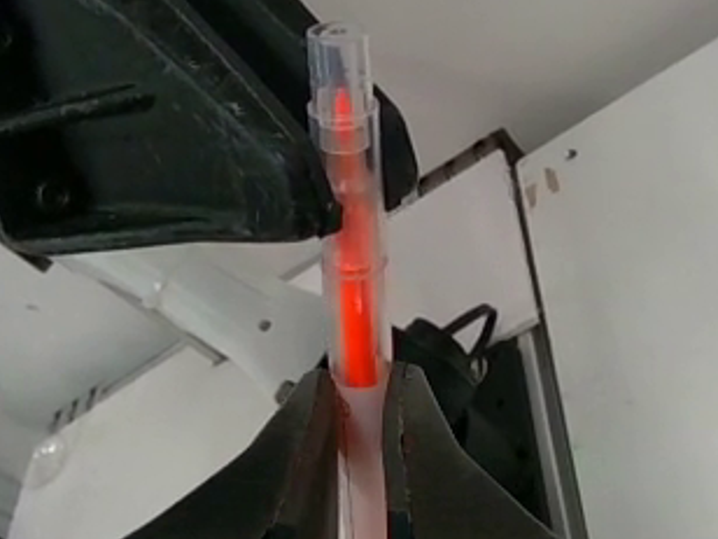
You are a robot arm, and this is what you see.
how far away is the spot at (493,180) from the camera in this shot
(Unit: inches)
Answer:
About 28.2 inches from the camera.
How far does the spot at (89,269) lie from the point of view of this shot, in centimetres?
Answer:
It's roughly 52.3 centimetres from the lens.
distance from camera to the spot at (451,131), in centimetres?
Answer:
I'd say 75.3 centimetres.
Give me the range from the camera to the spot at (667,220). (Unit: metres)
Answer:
It's roughly 0.571 metres from the lens.
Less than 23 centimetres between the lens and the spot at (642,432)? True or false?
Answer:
false
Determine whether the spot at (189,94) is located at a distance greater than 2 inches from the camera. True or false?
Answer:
true
